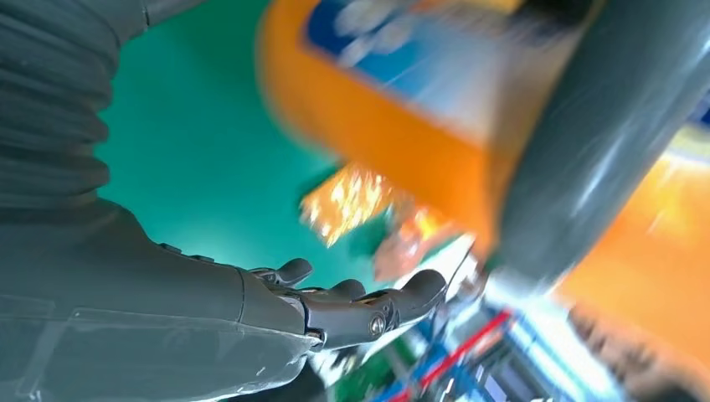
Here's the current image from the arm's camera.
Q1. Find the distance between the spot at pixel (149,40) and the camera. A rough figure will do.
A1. Somewhere near 240 mm.

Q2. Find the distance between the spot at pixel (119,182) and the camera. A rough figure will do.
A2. Somewhere near 294 mm.

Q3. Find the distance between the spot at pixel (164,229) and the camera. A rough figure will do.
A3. Somewhere near 353 mm.

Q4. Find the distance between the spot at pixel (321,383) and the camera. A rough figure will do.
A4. Somewhere near 819 mm.

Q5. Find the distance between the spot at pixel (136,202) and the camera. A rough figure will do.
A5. Somewhere near 316 mm.

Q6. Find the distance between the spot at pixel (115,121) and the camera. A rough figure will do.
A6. Somewhere near 261 mm.

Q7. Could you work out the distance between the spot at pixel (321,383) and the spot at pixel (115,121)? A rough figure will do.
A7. Looks like 733 mm.

